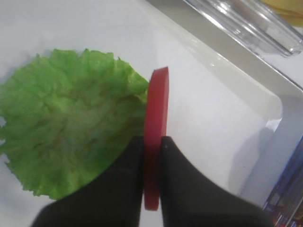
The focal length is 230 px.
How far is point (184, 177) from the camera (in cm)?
7.8
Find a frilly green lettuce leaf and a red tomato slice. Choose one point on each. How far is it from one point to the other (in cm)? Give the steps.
Frilly green lettuce leaf: at (71, 123), depth: about 17.1 cm
Red tomato slice: at (156, 119), depth: about 10.7 cm
Difference in the image plane: about 6.2 cm
Depth difference = 17.1 - 10.7 = 6.4 cm
Straight-line distance = sqrt(difference in the image plane^2 + depth difference^2) = sqrt(6.2^2 + 6.4^2) = 8.9 cm
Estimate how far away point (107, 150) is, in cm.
17.8
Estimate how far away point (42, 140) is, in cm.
16.8
